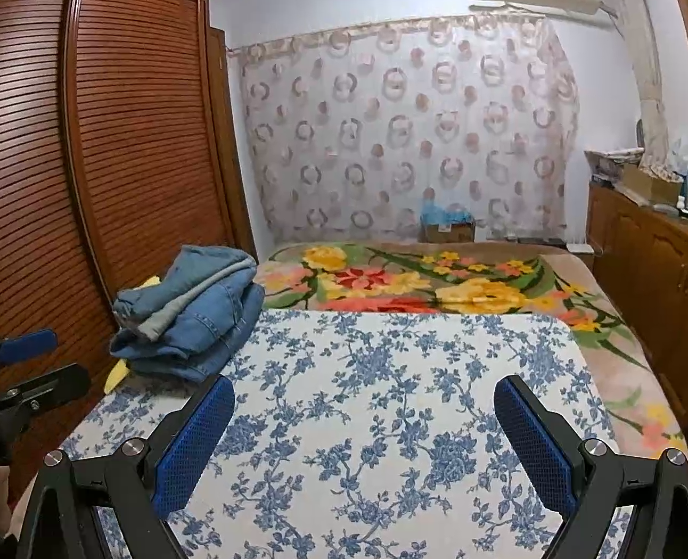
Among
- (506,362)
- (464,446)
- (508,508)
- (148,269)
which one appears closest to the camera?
(508,508)

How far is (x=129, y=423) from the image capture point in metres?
0.37

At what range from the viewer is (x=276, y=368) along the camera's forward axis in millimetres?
467

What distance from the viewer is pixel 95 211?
0.79 m

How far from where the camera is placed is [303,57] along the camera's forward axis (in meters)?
1.92

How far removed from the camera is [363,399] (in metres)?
0.39

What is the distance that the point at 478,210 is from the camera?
202.6 centimetres

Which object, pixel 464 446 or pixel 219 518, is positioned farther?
pixel 464 446

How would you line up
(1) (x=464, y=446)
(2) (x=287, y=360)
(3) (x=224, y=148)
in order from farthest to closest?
(3) (x=224, y=148) → (2) (x=287, y=360) → (1) (x=464, y=446)

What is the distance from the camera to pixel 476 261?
1333 mm

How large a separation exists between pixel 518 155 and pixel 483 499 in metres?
2.08

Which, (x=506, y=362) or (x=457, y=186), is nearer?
(x=506, y=362)

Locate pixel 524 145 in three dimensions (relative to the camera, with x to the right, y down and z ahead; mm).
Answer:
(1113, -855, 1757)

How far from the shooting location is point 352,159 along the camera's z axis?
214.6cm

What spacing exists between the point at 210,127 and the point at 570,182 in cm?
209.8

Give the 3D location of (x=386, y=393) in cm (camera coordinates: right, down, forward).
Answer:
(5.2, 14.1, 39.5)

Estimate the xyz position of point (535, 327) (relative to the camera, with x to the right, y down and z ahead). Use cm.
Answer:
(29.8, 7.3, 45.7)

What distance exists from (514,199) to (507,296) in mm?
1162

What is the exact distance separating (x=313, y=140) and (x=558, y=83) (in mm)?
1689

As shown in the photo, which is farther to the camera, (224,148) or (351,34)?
(351,34)

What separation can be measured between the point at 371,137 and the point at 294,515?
2.14 m

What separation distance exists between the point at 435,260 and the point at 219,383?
4.382 feet

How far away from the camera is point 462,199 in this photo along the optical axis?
2.04m
